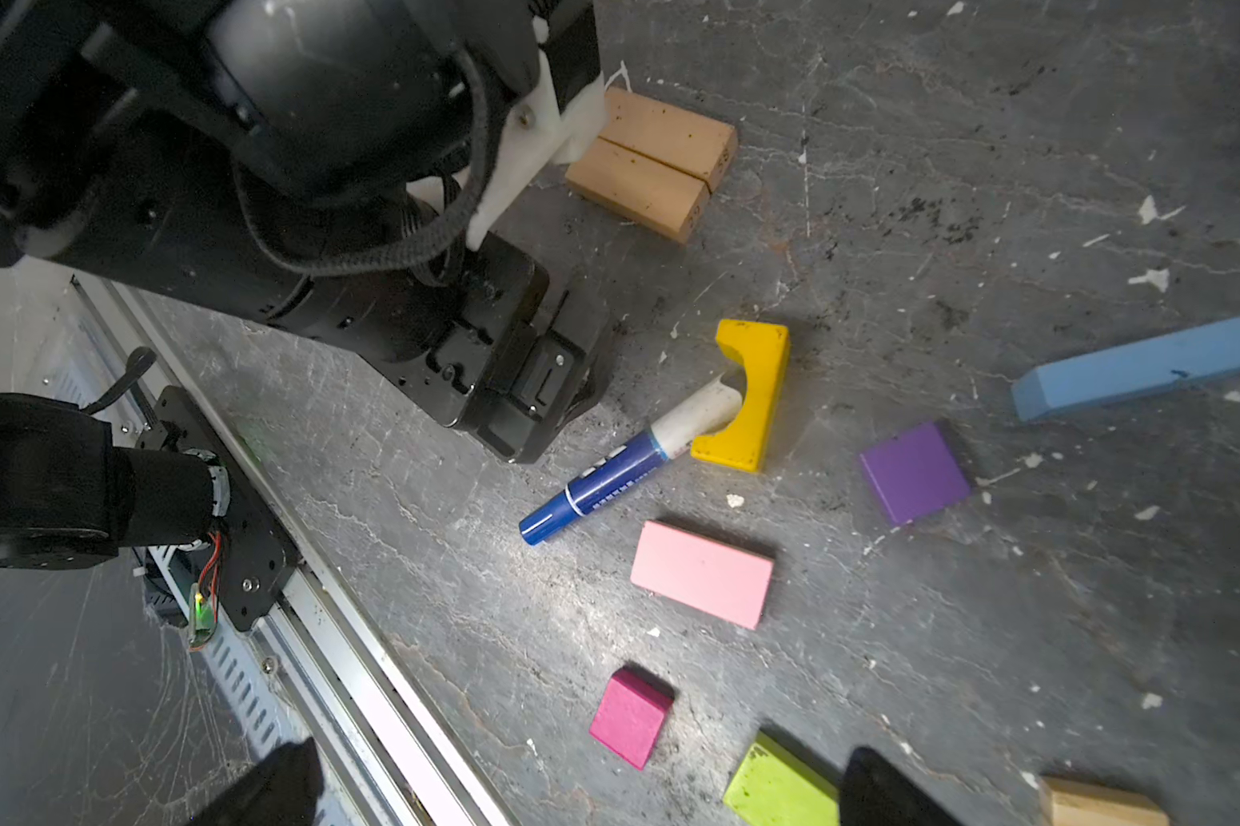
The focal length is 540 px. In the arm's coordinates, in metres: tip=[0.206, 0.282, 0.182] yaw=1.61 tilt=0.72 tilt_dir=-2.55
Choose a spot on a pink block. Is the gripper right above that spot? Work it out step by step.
Pink block: pixel (715, 577)
Going straight down, the gripper lands at: (725, 624)
Error right in the image ~ -0.001 m
Error up in the image ~ 0.021 m
Image right, in the arm's axes = (cos(yaw), sin(yaw)) = (cos(1.61), sin(1.61)) = (-0.039, 0.999)
Image up, in the arm's axes = (-sin(yaw), cos(yaw)) = (-0.999, -0.039)
Move = error right * image right + error up * image up = -0.001 * (-0.039, 0.999) + 0.021 * (-0.999, -0.039) = (-0.021, -0.002) m
New position = tip + move = (0.206, 0.282) + (-0.021, -0.002) = (0.185, 0.280) m
Distance to move = sqrt((-0.021)**2 + (-0.002)**2) = 0.021 m
Lined up (within 0.02 m)? 0.021 >= 0.02, so no
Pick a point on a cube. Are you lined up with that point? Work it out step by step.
Cube: pixel (917, 477)
Going straight down, the gripper lands at: (725, 624)
Error right in the image ~ 0.078 m
Error up in the image ~ 0.060 m
Image right, in the arm's axes = (cos(yaw), sin(yaw)) = (cos(1.61), sin(1.61)) = (-0.039, 0.999)
Image up, in the arm's axes = (-sin(yaw), cos(yaw)) = (-0.999, -0.039)
Move = error right * image right + error up * image up = 0.078 * (-0.039, 0.999) + 0.060 * (-0.999, -0.039) = (-0.063, 0.076) m
New position = tip + move = (0.206, 0.282) + (-0.063, 0.076) = (0.143, 0.358) m
Distance to move = sqrt((-0.063)**2 + 0.076**2) = 0.099 m
Lined up (within 0.02 m)? 0.099 >= 0.02, so no
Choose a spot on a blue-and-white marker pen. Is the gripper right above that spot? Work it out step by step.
Blue-and-white marker pen: pixel (709, 407)
Going straight down, the gripper lands at: (725, 624)
Error right in the image ~ 0.000 m
Error up in the image ~ 0.092 m
Image right, in the arm's axes = (cos(yaw), sin(yaw)) = (cos(1.61), sin(1.61)) = (-0.039, 0.999)
Image up, in the arm's axes = (-sin(yaw), cos(yaw)) = (-0.999, -0.039)
Move = error right * image right + error up * image up = 0.000 * (-0.039, 0.999) + 0.092 * (-0.999, -0.039) = (-0.092, -0.004) m
New position = tip + move = (0.206, 0.282) + (-0.092, -0.004) = (0.114, 0.278) m
Distance to move = sqrt((-0.092)**2 + (-0.004)**2) = 0.092 m
Lined up (within 0.02 m)? 0.092 >= 0.02, so no
